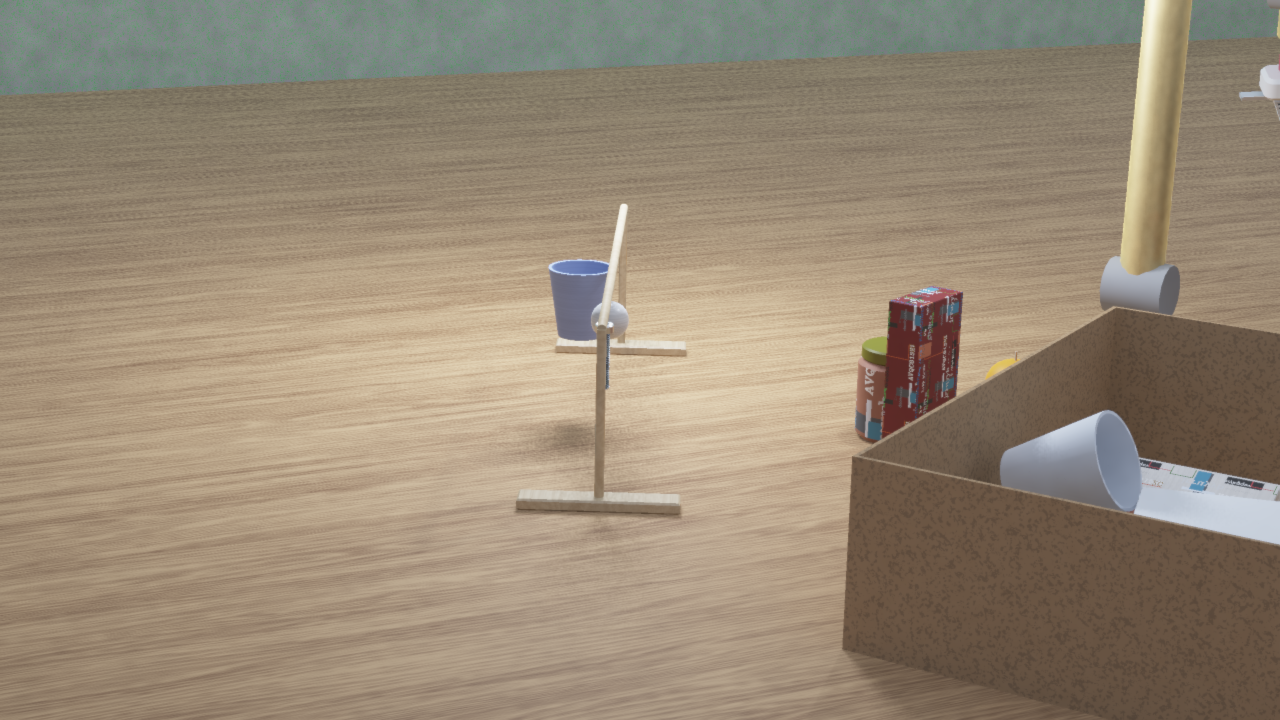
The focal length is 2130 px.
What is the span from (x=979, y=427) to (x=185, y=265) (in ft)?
4.73

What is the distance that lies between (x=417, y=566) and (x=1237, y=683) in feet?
2.41

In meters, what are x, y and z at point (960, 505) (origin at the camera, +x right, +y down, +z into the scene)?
(0.254, 0.115, 1.690)

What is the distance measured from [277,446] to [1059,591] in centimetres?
93.1

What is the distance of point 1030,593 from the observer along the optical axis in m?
1.67

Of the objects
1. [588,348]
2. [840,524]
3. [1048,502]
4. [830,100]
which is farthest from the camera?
[830,100]

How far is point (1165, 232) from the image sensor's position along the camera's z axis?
2.43 metres

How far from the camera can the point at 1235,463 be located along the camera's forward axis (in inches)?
86.03

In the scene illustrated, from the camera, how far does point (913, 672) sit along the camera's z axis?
173.9cm

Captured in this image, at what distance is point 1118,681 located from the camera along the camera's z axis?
64.98 inches

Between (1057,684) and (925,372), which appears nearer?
(1057,684)

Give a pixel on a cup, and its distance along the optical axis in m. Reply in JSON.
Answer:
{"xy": [577, 296], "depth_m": 2.300}

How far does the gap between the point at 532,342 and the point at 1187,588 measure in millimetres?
1212

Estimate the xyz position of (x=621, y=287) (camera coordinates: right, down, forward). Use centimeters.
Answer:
(-2.3, -8.9, 260.7)

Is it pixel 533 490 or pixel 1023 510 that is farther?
pixel 533 490

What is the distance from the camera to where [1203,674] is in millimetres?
1611

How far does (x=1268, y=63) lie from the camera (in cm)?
523.8

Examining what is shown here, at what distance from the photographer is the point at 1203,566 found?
1.59 metres
